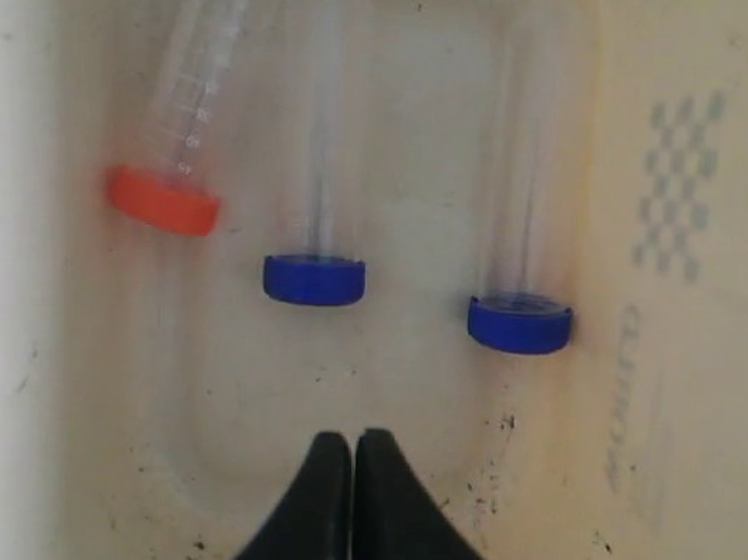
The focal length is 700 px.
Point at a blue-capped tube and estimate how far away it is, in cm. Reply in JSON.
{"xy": [313, 277], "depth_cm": 22.1}
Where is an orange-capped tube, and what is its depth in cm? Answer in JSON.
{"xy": [162, 199], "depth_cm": 21.9}
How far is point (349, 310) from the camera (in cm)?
25.7
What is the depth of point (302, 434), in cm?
26.5
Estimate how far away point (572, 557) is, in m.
0.230
